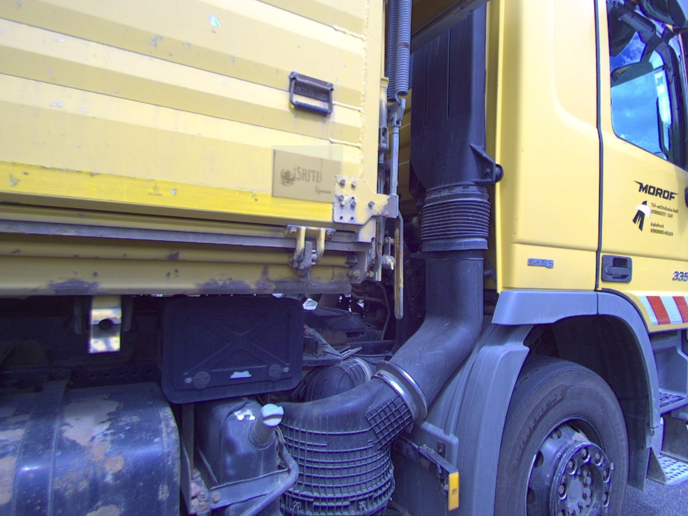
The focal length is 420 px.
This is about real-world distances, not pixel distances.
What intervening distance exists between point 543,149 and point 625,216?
0.78 metres

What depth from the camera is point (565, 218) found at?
62.4 inches

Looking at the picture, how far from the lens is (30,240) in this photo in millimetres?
1033

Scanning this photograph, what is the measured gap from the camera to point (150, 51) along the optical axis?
3.35 feet

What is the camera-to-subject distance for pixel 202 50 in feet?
3.38

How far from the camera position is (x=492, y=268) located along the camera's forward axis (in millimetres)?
1647

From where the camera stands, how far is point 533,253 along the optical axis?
5.47 ft

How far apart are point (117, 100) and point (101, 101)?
0.04 meters

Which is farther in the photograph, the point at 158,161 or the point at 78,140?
the point at 158,161

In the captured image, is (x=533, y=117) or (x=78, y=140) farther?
(x=533, y=117)

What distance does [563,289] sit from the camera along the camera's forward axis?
1721 millimetres

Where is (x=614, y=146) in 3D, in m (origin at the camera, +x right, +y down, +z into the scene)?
(1.27, -0.50, 1.97)

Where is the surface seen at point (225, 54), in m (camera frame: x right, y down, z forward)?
(-0.29, -0.48, 1.05)

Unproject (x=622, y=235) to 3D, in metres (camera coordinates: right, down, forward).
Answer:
(1.33, -0.10, 1.99)

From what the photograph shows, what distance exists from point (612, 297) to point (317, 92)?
159 centimetres

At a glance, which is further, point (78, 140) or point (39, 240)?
point (78, 140)

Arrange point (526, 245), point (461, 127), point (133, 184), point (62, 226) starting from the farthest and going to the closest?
1. point (461, 127)
2. point (526, 245)
3. point (133, 184)
4. point (62, 226)

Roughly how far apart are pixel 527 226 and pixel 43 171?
1.59 meters

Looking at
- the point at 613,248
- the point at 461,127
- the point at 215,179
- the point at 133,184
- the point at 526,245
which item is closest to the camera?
the point at 215,179

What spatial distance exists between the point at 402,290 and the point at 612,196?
1034 millimetres

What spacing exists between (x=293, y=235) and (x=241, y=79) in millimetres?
416

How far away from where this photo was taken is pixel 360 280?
108 inches

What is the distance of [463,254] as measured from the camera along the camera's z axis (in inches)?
62.7
